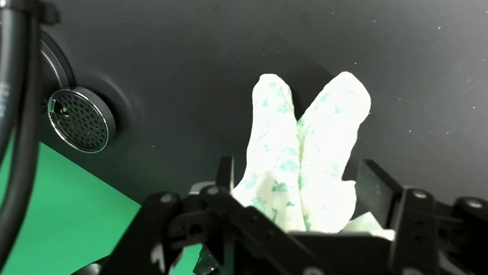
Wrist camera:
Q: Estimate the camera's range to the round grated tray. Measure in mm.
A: About 369 millimetres.
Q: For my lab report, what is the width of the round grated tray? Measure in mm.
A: Best guess: 90 millimetres.
